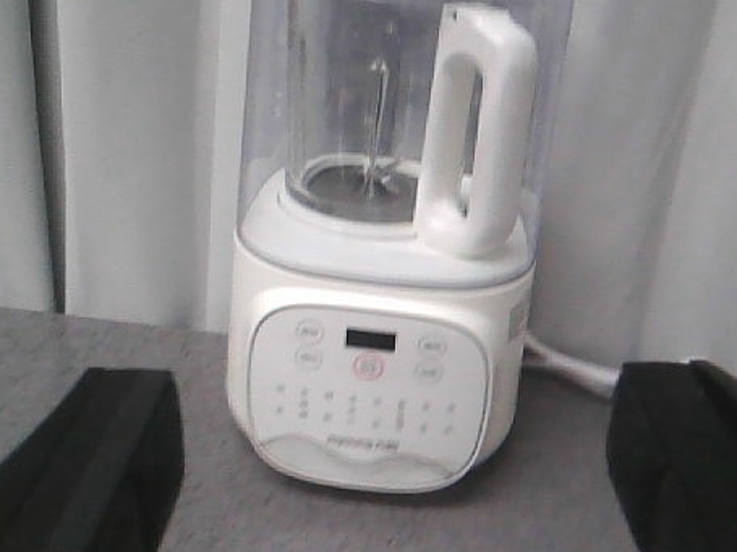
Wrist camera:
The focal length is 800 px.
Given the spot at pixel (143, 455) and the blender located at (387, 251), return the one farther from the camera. Probably the blender located at (387, 251).
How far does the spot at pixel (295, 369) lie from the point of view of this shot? The spot at pixel (295, 369) sits about 496 mm away.
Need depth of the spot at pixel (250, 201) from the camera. That's 547 mm.
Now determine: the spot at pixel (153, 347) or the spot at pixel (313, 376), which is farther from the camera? The spot at pixel (153, 347) is further.
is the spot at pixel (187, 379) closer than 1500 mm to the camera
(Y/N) Y.
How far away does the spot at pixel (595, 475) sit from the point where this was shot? Approximately 587 mm.
